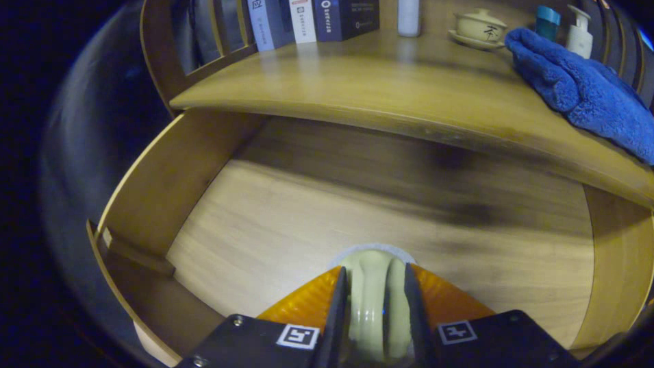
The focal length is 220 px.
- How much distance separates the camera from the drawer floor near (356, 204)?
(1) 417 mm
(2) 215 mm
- 2
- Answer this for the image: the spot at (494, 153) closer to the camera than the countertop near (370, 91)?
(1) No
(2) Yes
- 2
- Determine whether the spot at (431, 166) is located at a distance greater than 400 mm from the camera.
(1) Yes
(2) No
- 2
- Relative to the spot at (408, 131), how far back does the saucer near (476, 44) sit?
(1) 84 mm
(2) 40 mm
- 1
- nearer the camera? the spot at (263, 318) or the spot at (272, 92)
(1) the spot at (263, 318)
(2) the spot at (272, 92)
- 1
